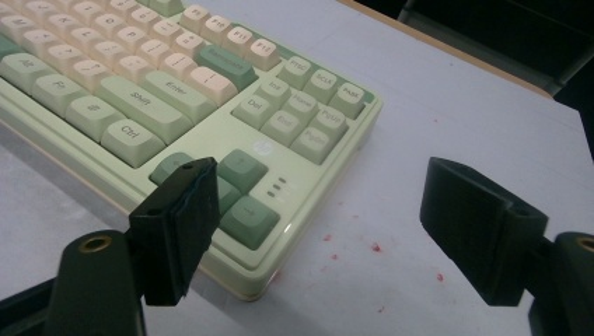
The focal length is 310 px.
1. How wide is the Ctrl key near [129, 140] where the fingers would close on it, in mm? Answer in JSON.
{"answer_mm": 23}
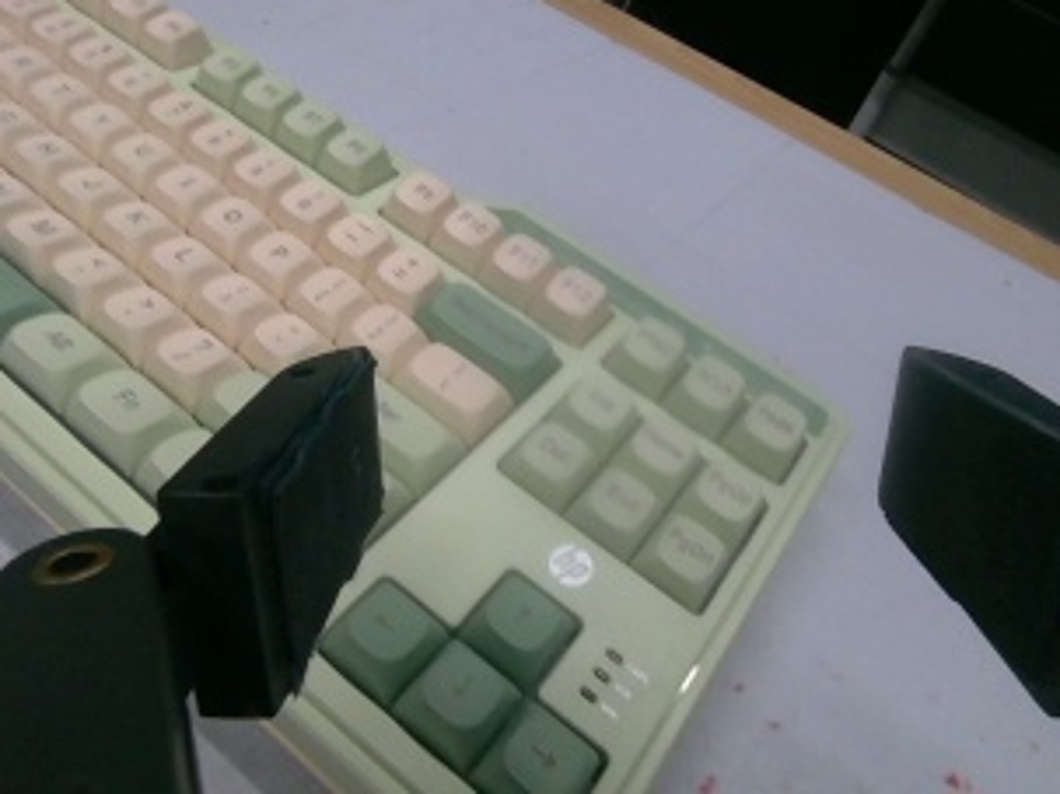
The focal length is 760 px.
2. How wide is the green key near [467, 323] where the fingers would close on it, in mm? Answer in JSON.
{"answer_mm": 17}
